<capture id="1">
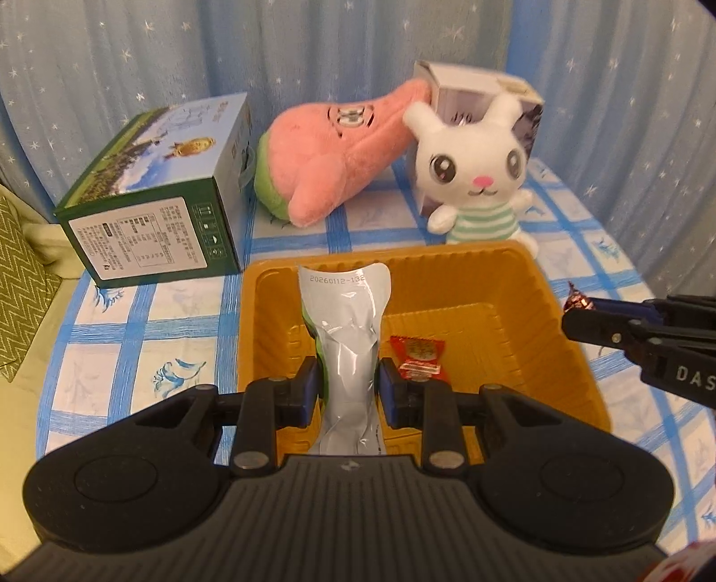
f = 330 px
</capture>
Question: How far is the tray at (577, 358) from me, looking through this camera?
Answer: approximately 22.3 centimeters

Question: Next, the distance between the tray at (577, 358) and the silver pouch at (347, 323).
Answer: approximately 21.0 centimeters

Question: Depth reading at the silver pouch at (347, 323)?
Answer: approximately 14.4 centimeters

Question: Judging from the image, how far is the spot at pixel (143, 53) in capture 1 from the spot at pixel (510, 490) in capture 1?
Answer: approximately 74.1 centimeters

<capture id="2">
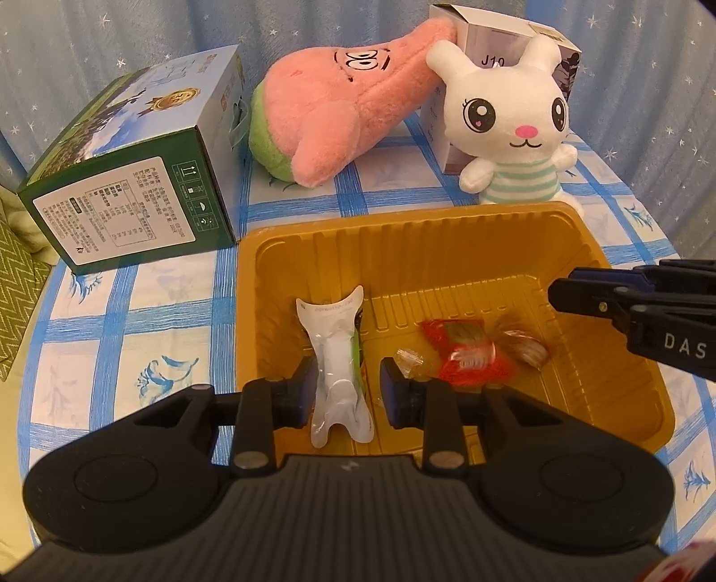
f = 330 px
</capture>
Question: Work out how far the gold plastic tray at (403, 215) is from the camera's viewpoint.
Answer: approximately 22.6 centimeters

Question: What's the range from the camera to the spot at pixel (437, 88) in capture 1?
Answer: approximately 30.1 centimeters

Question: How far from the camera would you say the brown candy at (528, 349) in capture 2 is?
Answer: approximately 22.3 centimeters

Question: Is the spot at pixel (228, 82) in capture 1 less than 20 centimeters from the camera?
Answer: no

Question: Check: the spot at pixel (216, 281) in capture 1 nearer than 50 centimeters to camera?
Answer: yes

